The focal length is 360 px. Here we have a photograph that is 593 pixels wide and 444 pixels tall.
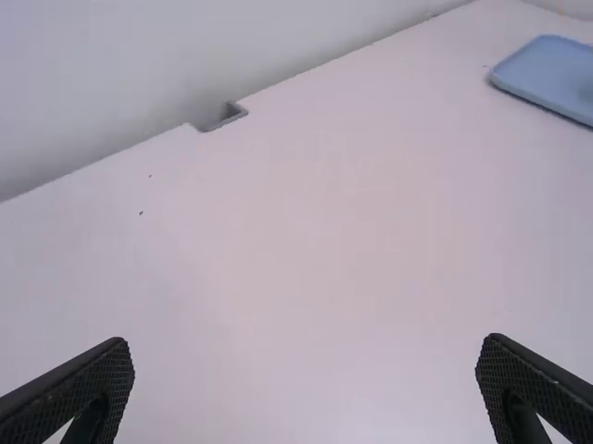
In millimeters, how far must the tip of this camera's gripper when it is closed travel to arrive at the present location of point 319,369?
159

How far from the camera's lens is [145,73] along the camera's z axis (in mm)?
364

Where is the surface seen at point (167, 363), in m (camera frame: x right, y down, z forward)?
(-0.089, 0.090, 0.234)

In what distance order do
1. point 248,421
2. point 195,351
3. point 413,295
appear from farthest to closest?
point 413,295, point 195,351, point 248,421

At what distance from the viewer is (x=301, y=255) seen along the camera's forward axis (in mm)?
300

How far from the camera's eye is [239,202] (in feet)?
1.09

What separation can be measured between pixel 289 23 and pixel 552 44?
495mm

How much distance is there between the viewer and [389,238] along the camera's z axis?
32.0cm

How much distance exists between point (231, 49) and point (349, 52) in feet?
0.79

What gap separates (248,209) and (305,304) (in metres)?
0.11

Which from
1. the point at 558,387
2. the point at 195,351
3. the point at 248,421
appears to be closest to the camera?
the point at 558,387

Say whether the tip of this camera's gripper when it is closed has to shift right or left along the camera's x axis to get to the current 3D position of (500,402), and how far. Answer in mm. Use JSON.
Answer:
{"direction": "right", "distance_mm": 46}

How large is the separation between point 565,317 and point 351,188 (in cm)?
20.8

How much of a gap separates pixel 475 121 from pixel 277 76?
0.27 m

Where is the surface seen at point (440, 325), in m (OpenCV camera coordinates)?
(0.102, 0.075, 0.269)

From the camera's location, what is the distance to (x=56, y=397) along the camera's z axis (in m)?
0.07

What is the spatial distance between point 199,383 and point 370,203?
212 mm

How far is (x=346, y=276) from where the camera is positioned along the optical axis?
29.0cm

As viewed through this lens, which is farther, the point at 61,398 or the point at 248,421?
the point at 248,421

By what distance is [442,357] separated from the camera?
25.3cm

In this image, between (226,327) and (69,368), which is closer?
(69,368)

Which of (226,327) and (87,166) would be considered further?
(87,166)

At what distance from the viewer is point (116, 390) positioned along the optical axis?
0.286 feet

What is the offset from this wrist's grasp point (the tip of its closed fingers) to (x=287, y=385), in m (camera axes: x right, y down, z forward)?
(-0.011, 0.069, 0.137)

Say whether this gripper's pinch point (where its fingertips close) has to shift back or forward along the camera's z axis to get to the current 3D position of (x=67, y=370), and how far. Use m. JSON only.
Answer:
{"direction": "back", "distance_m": 0.022}

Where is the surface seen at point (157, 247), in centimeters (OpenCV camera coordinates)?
(-12.0, 1.8, 29.3)

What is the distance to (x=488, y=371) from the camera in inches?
3.54
